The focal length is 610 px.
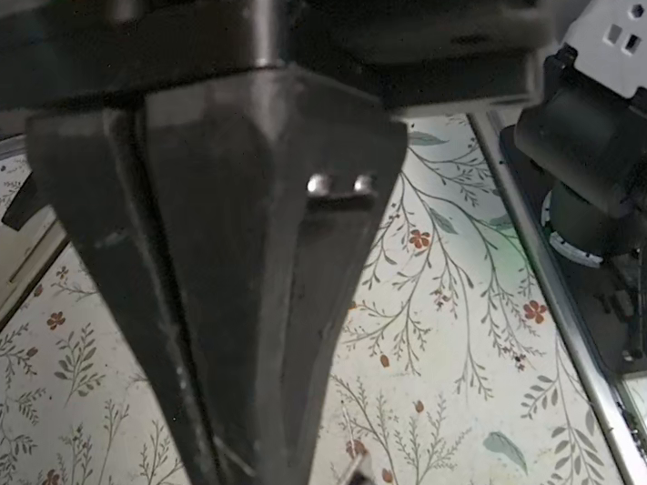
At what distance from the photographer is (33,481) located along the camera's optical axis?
0.441 m

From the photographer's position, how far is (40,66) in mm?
86

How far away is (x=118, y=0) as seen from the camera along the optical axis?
81 millimetres

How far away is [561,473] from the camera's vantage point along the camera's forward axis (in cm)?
40.3

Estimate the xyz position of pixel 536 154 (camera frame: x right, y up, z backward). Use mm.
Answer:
(121, 50, -389)

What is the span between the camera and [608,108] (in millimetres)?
349

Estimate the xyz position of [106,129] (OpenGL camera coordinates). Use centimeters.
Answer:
(-3.2, 1.5, -8.4)

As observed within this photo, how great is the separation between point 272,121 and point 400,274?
415 millimetres

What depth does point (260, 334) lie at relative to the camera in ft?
0.297

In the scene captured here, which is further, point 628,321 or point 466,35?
point 628,321

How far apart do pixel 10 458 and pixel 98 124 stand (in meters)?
0.460

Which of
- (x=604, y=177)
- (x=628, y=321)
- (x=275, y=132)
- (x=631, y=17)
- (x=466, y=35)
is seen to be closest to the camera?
(x=275, y=132)

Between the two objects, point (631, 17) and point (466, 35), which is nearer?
point (466, 35)

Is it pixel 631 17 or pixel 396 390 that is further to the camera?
pixel 396 390

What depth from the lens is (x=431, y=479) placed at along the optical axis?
41.0 centimetres

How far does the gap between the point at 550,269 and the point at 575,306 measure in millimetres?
30

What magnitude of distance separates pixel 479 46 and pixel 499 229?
1.318 feet

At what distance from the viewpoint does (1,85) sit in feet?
0.291

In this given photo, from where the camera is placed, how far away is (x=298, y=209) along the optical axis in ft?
0.285

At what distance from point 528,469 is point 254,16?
1.269 ft

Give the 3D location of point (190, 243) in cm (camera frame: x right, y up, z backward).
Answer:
(-1.9, 0.0, -8.6)

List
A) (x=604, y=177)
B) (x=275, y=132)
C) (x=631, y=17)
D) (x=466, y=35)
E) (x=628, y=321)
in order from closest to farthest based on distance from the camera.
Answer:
(x=275, y=132), (x=466, y=35), (x=631, y=17), (x=604, y=177), (x=628, y=321)

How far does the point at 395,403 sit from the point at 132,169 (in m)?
0.373
